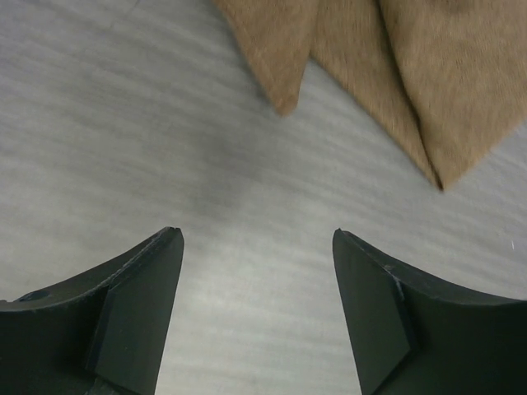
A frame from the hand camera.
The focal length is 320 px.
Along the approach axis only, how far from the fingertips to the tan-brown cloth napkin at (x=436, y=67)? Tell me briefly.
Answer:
About 9.6 cm.
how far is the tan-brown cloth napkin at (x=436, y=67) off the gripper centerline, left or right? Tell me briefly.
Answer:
10.5 cm to the right, roughly.
